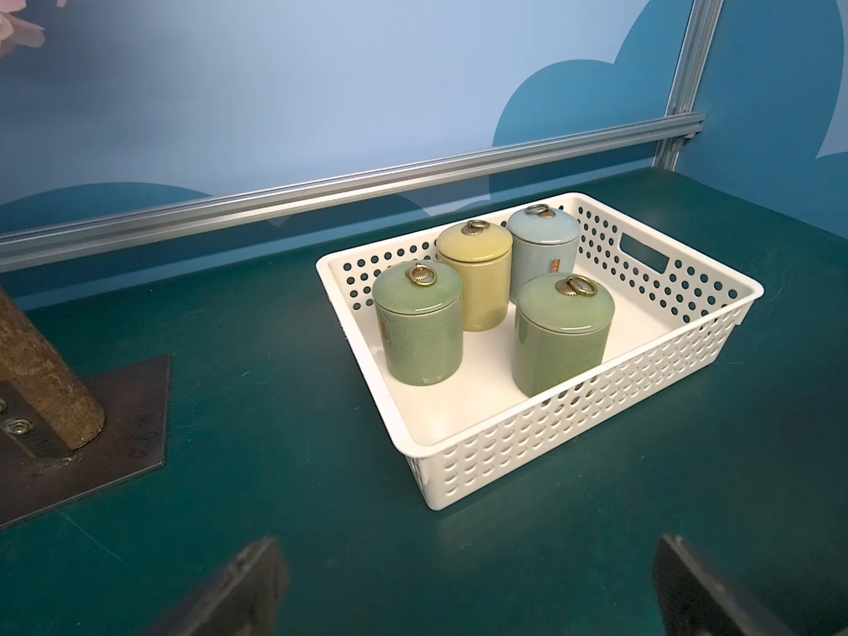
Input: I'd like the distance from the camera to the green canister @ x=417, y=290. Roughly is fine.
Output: ~31 centimeters
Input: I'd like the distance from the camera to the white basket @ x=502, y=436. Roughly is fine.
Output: ~25 centimeters
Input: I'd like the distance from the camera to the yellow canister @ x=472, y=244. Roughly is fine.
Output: ~37 centimeters
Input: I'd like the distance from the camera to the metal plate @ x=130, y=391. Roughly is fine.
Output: ~35 centimeters
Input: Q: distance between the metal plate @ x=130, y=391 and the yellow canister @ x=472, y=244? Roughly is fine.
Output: ~33 centimeters
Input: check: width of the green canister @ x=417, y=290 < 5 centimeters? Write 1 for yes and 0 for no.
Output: 0
